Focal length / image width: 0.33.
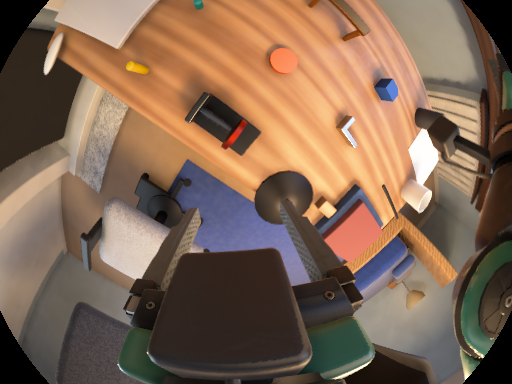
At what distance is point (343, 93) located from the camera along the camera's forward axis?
0.923 ft

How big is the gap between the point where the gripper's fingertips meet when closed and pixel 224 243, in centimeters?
134.1

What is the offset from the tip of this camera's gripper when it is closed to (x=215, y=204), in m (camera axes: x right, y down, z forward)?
(-0.279, 0.071, 1.045)

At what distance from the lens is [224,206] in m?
1.23

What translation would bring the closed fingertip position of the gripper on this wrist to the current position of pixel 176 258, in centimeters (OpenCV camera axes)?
(-3.4, 2.2, -7.3)

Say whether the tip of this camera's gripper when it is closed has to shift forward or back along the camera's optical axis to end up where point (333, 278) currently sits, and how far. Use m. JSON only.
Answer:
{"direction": "back", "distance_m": 0.109}

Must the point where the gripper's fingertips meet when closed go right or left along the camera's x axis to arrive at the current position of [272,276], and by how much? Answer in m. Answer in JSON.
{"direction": "right", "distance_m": 0.020}

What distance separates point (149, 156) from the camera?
978 mm

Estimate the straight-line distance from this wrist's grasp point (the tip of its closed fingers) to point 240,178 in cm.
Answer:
18.8

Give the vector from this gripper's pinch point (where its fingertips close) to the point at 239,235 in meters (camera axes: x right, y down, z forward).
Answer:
(-0.122, 0.344, 1.220)

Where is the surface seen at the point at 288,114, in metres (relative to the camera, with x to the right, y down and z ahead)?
(0.062, -0.147, 0.296)

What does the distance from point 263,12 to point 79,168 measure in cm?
158.7

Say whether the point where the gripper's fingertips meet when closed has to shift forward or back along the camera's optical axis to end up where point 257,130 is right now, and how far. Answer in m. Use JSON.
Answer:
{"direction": "forward", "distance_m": 0.128}

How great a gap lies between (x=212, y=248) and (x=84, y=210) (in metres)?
1.40

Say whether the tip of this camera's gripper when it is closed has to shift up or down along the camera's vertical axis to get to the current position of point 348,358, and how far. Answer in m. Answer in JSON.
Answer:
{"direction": "down", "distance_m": 0.026}

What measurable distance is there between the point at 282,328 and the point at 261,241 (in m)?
1.49

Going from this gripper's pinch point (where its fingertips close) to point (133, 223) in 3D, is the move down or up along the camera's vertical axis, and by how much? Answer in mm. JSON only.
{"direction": "down", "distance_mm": 115}

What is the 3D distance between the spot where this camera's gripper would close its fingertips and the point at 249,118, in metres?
0.20

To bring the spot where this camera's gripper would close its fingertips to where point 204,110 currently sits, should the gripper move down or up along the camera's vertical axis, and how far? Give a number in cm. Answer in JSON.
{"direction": "up", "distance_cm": 15.0}

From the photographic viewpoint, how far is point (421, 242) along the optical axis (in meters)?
1.09
